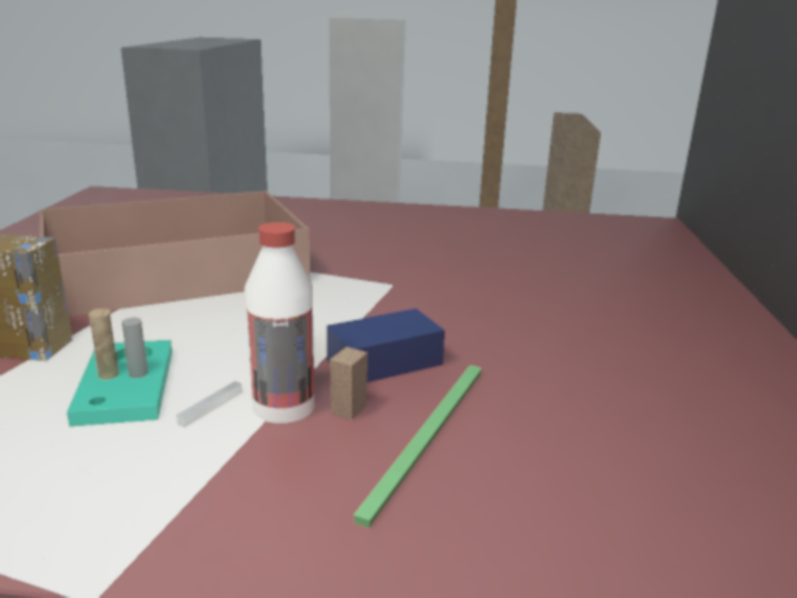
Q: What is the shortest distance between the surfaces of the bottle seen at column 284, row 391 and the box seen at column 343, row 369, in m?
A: 0.018
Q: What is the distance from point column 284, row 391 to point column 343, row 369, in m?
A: 0.056
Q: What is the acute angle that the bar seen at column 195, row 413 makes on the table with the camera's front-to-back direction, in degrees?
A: 31
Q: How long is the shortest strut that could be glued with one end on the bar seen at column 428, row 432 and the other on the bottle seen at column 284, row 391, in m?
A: 0.105
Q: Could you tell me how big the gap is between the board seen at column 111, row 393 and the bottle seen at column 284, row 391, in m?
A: 0.083
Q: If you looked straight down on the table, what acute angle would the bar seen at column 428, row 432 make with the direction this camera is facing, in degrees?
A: 24
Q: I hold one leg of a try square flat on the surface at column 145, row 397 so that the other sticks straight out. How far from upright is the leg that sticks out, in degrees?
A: 1
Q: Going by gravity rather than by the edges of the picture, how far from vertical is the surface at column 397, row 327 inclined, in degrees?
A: 90
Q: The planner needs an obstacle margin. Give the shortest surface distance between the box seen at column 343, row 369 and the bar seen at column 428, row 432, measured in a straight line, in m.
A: 0.064
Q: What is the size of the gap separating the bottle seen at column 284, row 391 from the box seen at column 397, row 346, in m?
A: 0.042
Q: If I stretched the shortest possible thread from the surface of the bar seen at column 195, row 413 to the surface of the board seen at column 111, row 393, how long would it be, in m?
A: 0.020
